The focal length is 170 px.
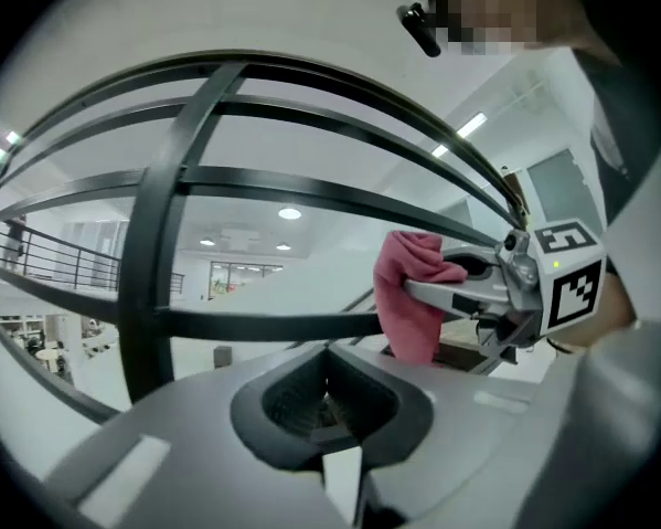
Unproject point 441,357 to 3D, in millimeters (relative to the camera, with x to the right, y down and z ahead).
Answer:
(920, 760, 1131)

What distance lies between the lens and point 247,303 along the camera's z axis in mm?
1367

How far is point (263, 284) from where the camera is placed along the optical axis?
1444mm

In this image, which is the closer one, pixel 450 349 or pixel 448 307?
pixel 448 307

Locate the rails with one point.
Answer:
(307, 189)

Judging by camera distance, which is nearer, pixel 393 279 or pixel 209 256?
pixel 393 279

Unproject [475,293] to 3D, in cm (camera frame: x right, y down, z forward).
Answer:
(13.5, 2.7, 12.8)

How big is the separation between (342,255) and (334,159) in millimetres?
2380

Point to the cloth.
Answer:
(409, 326)

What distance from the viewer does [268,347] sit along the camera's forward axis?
52.83 inches

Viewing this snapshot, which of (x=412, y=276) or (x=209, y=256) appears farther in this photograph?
(x=209, y=256)

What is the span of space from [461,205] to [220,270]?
8.069 m

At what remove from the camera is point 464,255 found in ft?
0.531

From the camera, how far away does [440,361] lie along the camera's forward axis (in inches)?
44.42

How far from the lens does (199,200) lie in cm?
391.5

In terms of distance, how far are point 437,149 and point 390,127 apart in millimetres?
1038

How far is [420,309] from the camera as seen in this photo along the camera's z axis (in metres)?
0.169

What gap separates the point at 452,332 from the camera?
59.47 inches

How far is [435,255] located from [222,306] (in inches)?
62.87
